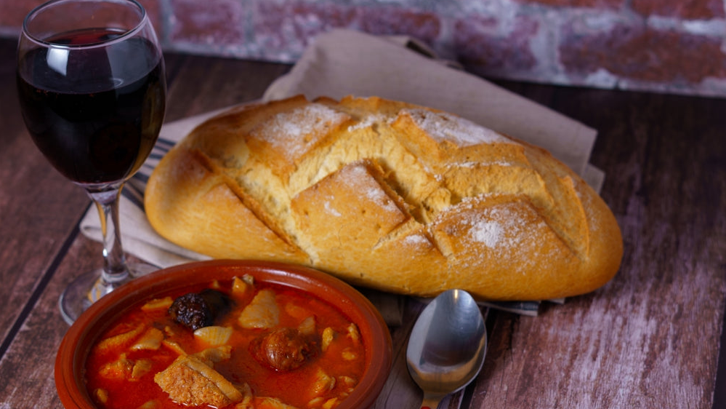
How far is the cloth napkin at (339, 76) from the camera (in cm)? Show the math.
Edge pixels: (119, 214), (596, 132)
Actual size ≈ 31.8 cm
Size in the image = √((596 − 119)² + (214 − 132)²) = 484 px
Focal length ≈ 1520 px
Distance = focal length × actual size ÷ size in the image = 1520 × 31.8 ÷ 484 = 99.9 cm
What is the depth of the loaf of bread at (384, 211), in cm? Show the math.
Edge pixels: (161, 160), (624, 250)
Actual size ≈ 25.7 cm
Size in the image = √((624 − 161)² + (250 − 160)²) = 472 px
Distance = focal length × actual size ÷ size in the image = 1520 × 25.7 ÷ 472 = 82.8 cm
